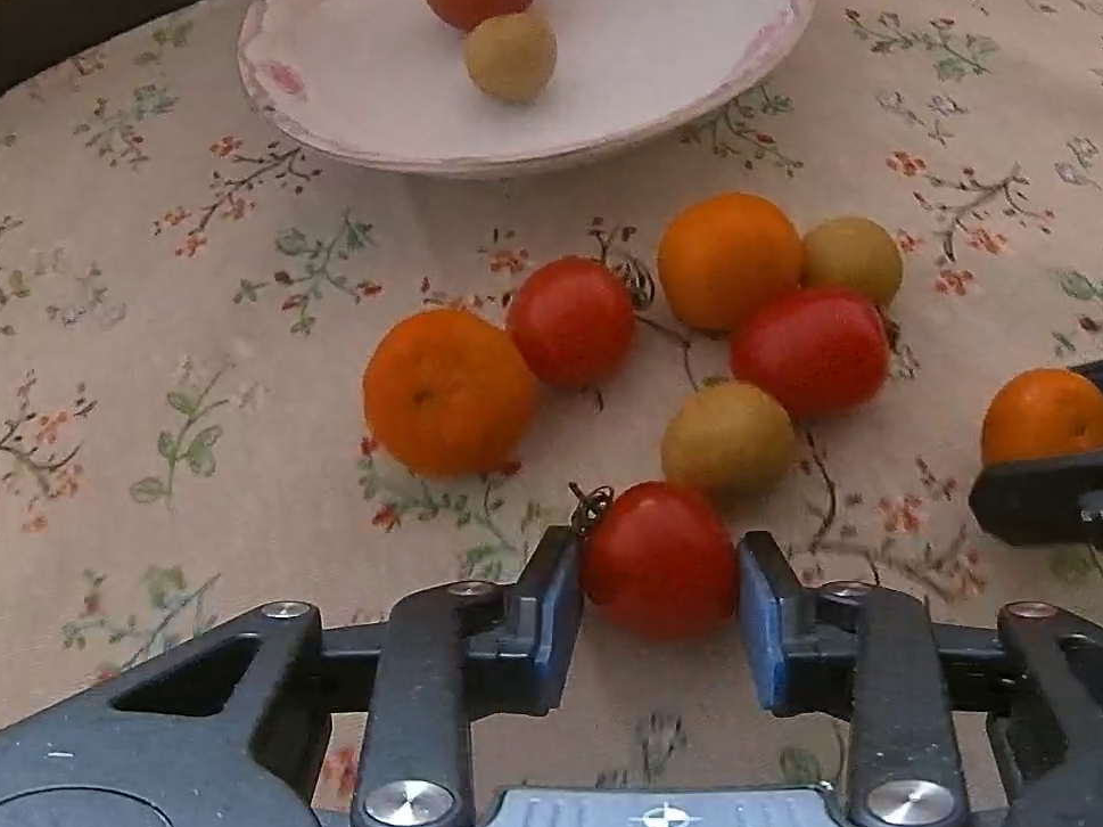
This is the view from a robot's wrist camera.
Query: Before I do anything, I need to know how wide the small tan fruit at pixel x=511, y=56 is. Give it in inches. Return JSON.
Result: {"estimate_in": 1.1}
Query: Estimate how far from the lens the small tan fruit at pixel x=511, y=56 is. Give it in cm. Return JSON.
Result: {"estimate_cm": 23.6}
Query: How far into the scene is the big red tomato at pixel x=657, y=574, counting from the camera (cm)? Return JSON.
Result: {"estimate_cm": 14.5}
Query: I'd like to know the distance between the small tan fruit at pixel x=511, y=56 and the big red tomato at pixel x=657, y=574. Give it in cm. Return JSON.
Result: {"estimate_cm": 16.1}
